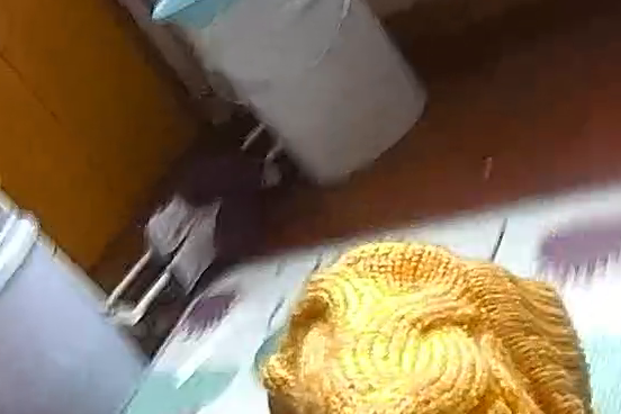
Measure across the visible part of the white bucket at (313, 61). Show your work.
Actual span ≈ 28.7 cm
Edge pixels: (232, 92), (369, 7)
Span in pixels = √((369 - 232)² + (92 - 7)²) = 161 px
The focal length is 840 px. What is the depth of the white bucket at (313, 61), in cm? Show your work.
Distance = focal length × actual span / span in pixels = 840 × 28.7 / 161 = 149.7 cm
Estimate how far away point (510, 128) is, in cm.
135.6
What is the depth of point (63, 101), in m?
1.656
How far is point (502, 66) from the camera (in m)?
1.561
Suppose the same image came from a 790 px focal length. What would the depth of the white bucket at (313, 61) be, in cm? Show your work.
Distance = focal length × actual span / span in pixels = 790 × 28.7 / 161 = 140.8 cm
